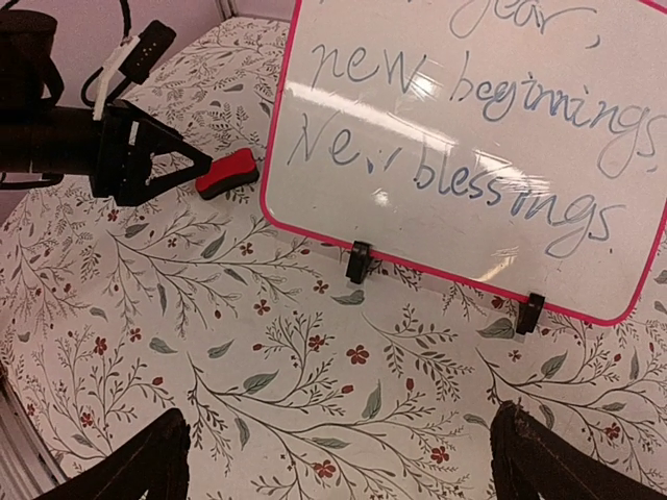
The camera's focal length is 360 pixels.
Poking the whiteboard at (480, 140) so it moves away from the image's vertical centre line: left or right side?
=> left
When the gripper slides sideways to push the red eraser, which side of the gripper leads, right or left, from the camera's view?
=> left
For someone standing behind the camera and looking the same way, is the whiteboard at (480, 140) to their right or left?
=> right
